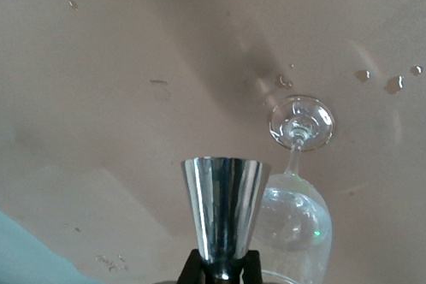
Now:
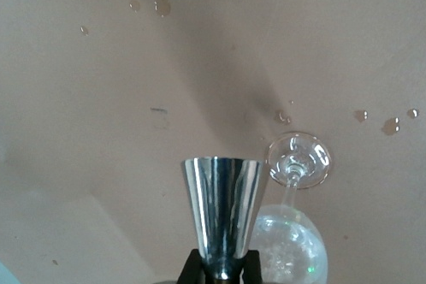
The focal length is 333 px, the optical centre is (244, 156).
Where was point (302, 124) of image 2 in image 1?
[303, 87]
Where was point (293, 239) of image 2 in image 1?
[298, 207]
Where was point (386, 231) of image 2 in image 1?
[391, 186]
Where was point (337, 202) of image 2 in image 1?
[342, 161]
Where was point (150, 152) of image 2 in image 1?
[155, 123]
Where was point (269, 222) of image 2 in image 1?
[275, 193]
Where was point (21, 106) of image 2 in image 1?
[22, 86]
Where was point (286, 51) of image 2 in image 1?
[283, 14]
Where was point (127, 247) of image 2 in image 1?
[143, 213]
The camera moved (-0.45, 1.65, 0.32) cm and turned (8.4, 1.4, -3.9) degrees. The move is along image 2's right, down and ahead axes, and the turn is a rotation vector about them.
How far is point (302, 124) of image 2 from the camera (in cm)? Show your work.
In image 1: (303, 87)
Lens distortion: small
With the camera's turn undone = (303, 87) rotated by (-8.4, -1.4, 3.9) degrees = (296, 141)
Parallax in y = 141 − 124 = 17 px
Pixels from centre = 141 − 156 = -15 px
Depth = (focal length × move down − pixels from centre × move ahead) ÷ parallax = (333 × 1.65 − (-15) × 0.32) ÷ 17 = (549.45 − (-4.8)) ÷ 17 = 554.25 ÷ 17 = 32.6 cm
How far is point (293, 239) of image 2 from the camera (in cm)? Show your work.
In image 1: (298, 207)
Lens distortion: small
With the camera's turn undone = (298, 207) rotated by (-8.4, -1.4, 3.9) degrees = (286, 262)
Parallax in y = 262 − 239 = 23 px
Pixels from centre = 262 − 156 = 106 px
Depth = (focal length × move down − pixels from centre × move ahead) ÷ parallax = (333 × 1.65 − 106 × 0.32) ÷ 23 = (549.45 − 33.92) ÷ 23 = 515.53 ÷ 23 = 22.4 cm
